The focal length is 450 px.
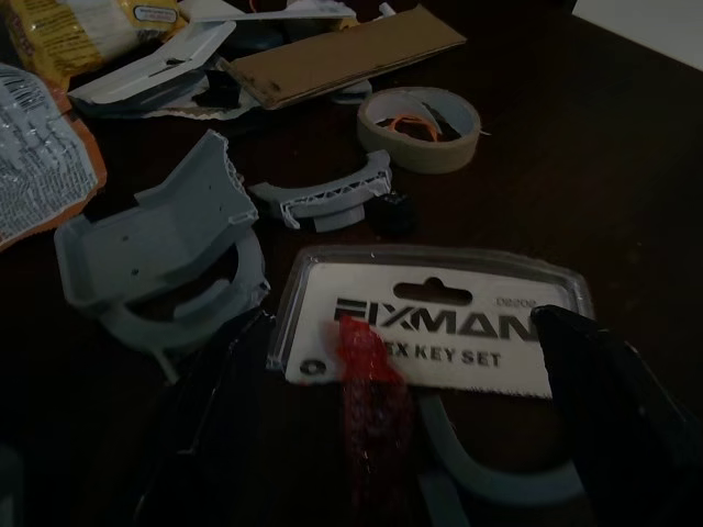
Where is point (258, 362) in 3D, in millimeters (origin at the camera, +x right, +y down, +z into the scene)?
(-21, 21, 94)

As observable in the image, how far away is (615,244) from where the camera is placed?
0.190 metres

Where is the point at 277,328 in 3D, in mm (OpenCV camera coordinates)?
(-30, 25, 168)

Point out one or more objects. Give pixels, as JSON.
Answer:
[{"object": "clear blister pack", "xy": [427, 329]}]

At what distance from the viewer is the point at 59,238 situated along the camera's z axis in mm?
175

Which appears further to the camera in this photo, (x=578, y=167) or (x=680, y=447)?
(x=578, y=167)

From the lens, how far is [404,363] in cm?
16.0

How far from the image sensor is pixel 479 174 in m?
0.215

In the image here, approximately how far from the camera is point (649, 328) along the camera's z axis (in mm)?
169

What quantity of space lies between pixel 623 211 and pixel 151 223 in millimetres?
208

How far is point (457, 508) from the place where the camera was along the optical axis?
0.132 metres

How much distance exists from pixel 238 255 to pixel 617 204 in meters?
0.170

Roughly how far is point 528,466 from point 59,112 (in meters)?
0.226

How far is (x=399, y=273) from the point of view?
0.182 meters

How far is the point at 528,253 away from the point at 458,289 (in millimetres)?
37

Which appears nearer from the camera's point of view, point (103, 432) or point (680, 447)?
point (680, 447)

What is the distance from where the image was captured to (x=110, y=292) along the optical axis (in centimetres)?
16.7

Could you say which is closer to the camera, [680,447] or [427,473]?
[680,447]
